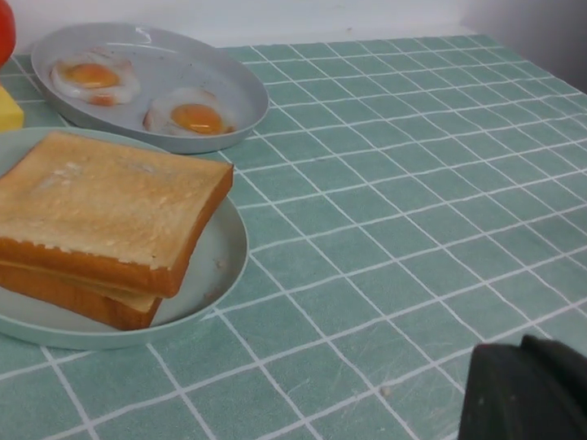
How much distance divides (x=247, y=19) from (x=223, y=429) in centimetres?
48.5

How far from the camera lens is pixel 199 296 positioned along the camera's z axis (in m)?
0.419

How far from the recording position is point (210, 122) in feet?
1.862

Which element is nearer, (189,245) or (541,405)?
(541,405)

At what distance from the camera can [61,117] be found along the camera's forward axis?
54.0 centimetres

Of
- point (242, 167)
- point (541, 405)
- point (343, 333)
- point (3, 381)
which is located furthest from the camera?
point (242, 167)

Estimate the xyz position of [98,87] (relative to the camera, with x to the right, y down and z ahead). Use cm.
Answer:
(-15.0, -10.3, 55.7)

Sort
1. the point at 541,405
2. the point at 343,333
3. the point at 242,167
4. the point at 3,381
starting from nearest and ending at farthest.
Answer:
the point at 541,405
the point at 3,381
the point at 343,333
the point at 242,167

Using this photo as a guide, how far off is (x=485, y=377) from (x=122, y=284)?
10.72 inches

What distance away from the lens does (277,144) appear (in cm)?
63.4

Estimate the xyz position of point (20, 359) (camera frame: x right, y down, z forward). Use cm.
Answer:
(-13.3, 6.9, 35.1)

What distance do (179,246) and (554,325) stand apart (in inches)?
11.00

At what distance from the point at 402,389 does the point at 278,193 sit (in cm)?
19.7

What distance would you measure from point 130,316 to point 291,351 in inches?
3.85

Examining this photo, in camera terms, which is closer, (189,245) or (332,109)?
(189,245)

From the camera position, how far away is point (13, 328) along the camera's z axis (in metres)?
0.350

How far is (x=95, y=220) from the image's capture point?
1.228ft

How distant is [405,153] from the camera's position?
2.268 feet

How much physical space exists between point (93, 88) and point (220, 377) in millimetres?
276

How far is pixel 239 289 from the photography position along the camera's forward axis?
1.482 ft

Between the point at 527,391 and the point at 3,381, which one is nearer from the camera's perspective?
the point at 527,391

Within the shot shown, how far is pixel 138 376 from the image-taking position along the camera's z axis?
1.204 feet

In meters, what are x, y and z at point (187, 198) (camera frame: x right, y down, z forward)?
(-0.060, -0.013, 0.416)
